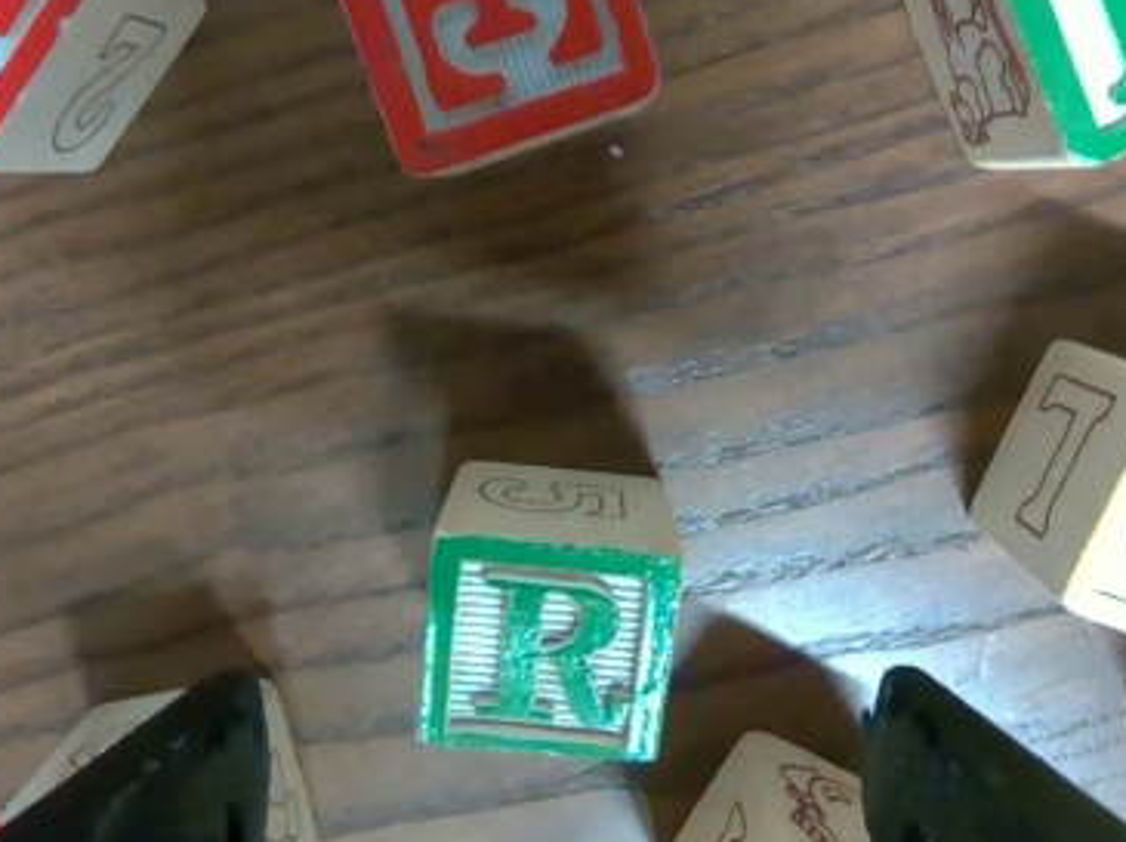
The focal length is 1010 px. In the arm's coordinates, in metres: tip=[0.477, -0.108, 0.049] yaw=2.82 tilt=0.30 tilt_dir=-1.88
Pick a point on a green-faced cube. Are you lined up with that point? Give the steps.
Green-faced cube: at (553, 618)
Going straight down, the gripper lands at: (548, 623)
Offset right in the picture ≈ 0.001 m
Offset up in the picture ≈ 0.001 m
Picture right, in the arm's axes = (cos(yaw), sin(yaw)) = (cos(2.82), sin(2.82)) = (-0.949, 0.316)
Picture up, in the arm's axes = (-sin(yaw), cos(yaw)) = (-0.316, -0.949)
Move = offset right * picture right + offset up * picture up = 0.001 * (-0.949, 0.316) + 0.001 * (-0.316, -0.949) = (-0.001, -0.001) m
Goal = tip + move = (0.477, -0.108) + (-0.001, -0.001) = (0.476, -0.109) m
Distance to move = sqrt((-0.001)^2 + (-0.001)^2) = 0.001 m
Lined up (within 0.02 m)? 0.001 < 0.02, so yes
